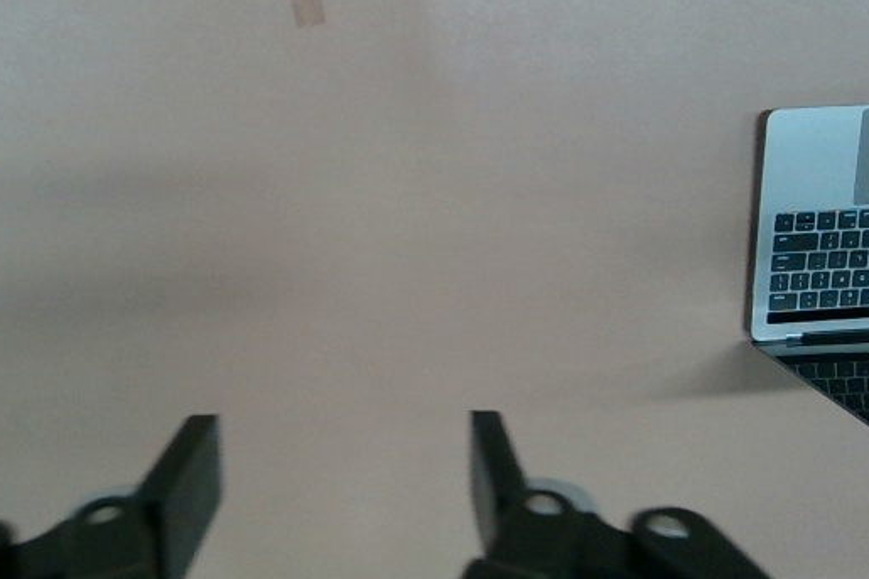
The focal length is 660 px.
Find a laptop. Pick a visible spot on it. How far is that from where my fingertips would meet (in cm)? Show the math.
Where the fingertips would meet: pixel (345, 442), depth ≈ 16.4 cm
Laptop: pixel (837, 213), depth ≈ 56.6 cm
Forward = object depth − fingertip depth = 56.6 − 16.4 = 40.2 cm
Right of the fingertips ≈ 40.4 cm
Down from the fingertips ≈ -4.6 cm
Straight-line distance = √(forward² + right² + down²) = √(40.2² + 40.4² + (-4.6)²) = 57.2 cm
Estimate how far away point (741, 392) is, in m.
0.603
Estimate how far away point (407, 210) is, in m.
0.560
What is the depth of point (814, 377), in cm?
51.3
